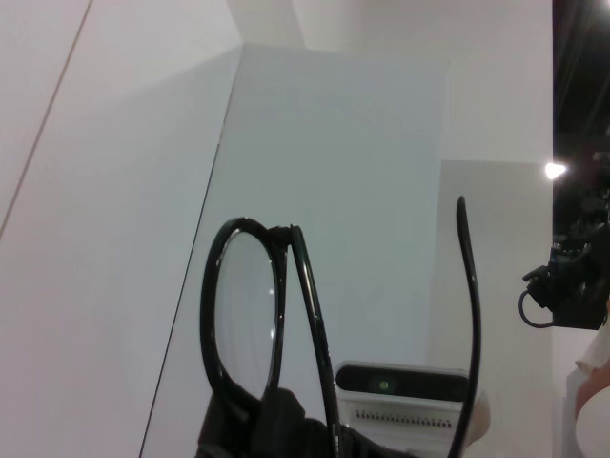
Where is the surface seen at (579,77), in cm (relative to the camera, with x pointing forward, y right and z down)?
(381.9, 183.1, -100.3)

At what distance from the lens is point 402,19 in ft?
7.746

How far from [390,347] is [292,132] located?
0.411 m

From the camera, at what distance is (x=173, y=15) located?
83.8cm

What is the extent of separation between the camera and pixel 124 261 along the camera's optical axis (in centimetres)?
74.8

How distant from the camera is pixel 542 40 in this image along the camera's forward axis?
7.075ft

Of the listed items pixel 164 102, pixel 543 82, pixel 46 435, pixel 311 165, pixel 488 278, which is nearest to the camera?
pixel 46 435

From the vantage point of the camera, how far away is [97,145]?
0.680m

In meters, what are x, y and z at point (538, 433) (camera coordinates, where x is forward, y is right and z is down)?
(1.497, 0.611, 0.516)

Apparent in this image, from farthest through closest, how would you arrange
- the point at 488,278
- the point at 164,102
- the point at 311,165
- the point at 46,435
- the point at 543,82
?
the point at 543,82, the point at 488,278, the point at 311,165, the point at 164,102, the point at 46,435

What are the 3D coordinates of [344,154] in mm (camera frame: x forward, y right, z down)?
(979, 77, -131)

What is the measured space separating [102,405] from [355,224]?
446mm

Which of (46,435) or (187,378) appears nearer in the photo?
(46,435)

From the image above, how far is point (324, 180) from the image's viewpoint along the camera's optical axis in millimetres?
960

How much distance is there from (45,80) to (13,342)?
10.26 inches

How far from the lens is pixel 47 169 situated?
0.600m

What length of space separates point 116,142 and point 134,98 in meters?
0.070

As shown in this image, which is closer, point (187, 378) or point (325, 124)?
point (187, 378)

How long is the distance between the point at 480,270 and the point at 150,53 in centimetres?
126.4

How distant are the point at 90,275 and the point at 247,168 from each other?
1.246ft

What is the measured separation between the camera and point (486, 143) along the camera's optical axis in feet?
6.462

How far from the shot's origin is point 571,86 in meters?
3.833

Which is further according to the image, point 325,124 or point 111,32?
point 325,124
